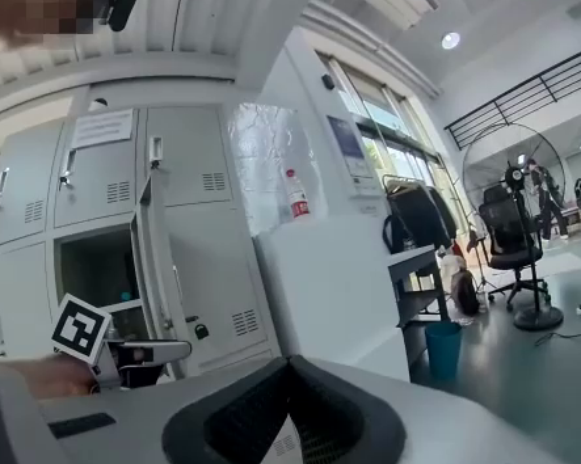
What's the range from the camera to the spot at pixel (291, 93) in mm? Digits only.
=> 1646
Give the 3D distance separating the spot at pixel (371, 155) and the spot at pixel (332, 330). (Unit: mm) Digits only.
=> 2335
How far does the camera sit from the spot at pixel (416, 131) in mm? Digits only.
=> 3820
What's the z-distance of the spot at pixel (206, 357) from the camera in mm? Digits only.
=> 434
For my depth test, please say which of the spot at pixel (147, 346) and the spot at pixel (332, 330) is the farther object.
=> spot at pixel (332, 330)
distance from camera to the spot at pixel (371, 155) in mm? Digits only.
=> 2326
